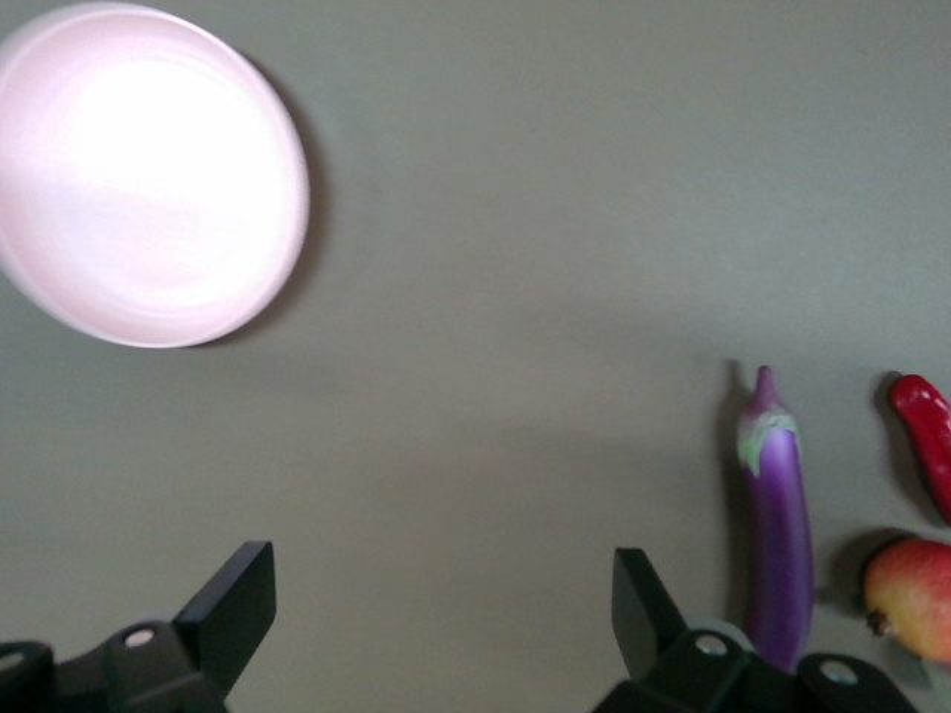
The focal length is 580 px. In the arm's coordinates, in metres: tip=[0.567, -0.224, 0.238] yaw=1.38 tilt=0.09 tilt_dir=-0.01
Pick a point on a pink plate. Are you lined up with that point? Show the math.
Pink plate: at (147, 173)
Going straight down, the gripper lands at: (460, 394)
Error right in the image: about -0.193 m
Error up in the image: about 0.149 m
Image right, in the arm's axes = (cos(yaw), sin(yaw)) = (cos(1.38), sin(1.38)) = (0.190, 0.982)
Image up, in the arm's axes = (-sin(yaw), cos(yaw)) = (-0.982, 0.190)
Move = error right * image right + error up * image up = -0.193 * (0.190, 0.982) + 0.149 * (-0.982, 0.190) = (-0.183, -0.161) m
Target = tip + move = (0.567, -0.224) + (-0.183, -0.161) = (0.384, -0.385) m
Length of the move = sqrt((-0.183)^2 + (-0.161)^2) = 0.244 m
Lined up (within 0.02 m)? 0.244 >= 0.02, so no
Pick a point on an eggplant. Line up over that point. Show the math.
Eggplant: at (774, 522)
Going straight down, the gripper lands at: (460, 394)
Error right in the image: about 0.209 m
Error up in the image: about -0.085 m
Image right, in the arm's axes = (cos(yaw), sin(yaw)) = (cos(1.38), sin(1.38)) = (0.190, 0.982)
Image up, in the arm's axes = (-sin(yaw), cos(yaw)) = (-0.982, 0.190)
Move = error right * image right + error up * image up = 0.209 * (0.190, 0.982) + (-0.085) * (-0.982, 0.190) = (0.123, 0.189) m
Target = tip + move = (0.567, -0.224) + (0.123, 0.189) = (0.690, -0.035) m
Length of the move = sqrt(0.123^2 + 0.189^2) = 0.225 m
Lined up already (within 0.02 m)? 0.225 >= 0.02, so no
